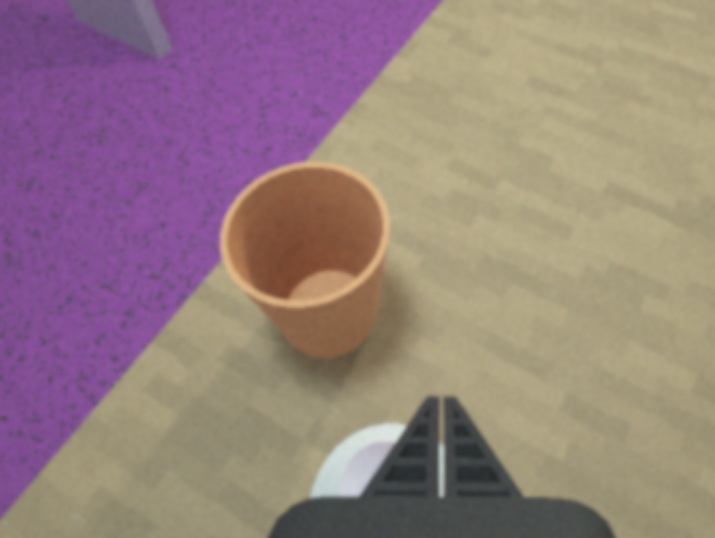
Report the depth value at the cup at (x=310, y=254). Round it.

around 41cm

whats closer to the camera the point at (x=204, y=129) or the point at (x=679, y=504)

the point at (x=679, y=504)

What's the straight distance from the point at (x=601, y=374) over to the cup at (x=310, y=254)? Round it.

around 19cm

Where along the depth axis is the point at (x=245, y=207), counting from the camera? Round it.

around 35cm

